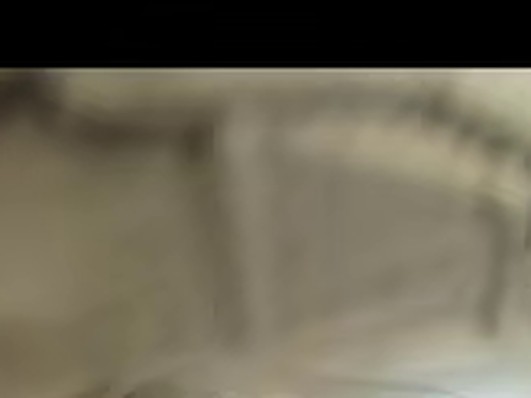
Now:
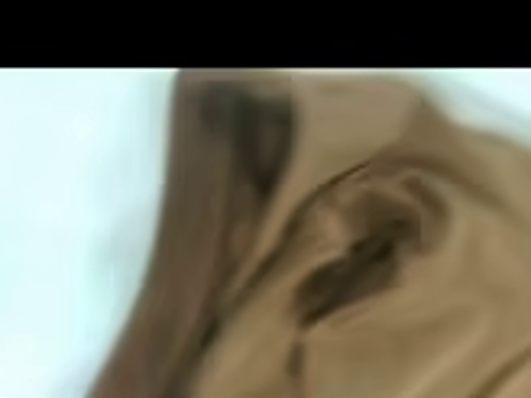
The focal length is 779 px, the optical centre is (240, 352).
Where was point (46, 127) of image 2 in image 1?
out of view
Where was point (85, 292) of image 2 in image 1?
out of view
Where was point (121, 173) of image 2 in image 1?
out of view
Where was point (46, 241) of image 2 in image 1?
out of view
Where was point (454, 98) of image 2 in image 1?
out of view
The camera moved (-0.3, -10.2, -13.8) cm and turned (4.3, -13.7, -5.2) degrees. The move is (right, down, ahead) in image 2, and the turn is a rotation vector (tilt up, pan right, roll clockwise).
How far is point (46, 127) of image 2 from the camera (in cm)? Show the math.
In image 1: out of view, so can't triangulate
Depth by eye ≈ 25.4 cm
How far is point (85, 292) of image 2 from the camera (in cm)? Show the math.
In image 1: out of view, so can't triangulate
Depth by eye ≈ 28.1 cm
